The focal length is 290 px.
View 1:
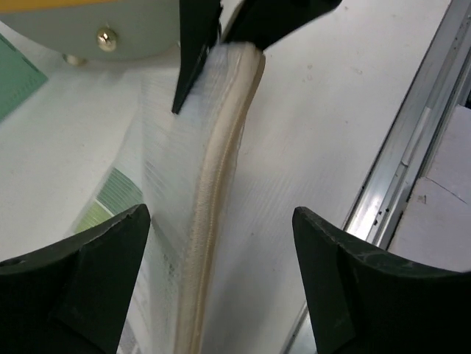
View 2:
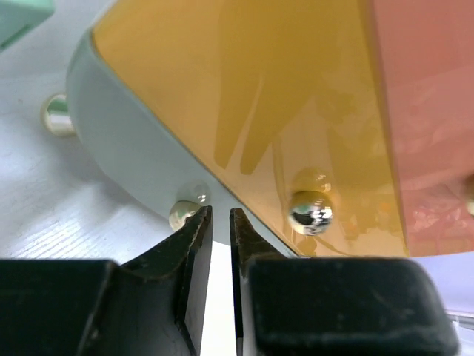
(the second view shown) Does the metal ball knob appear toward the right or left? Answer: right
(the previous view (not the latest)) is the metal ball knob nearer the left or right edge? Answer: left
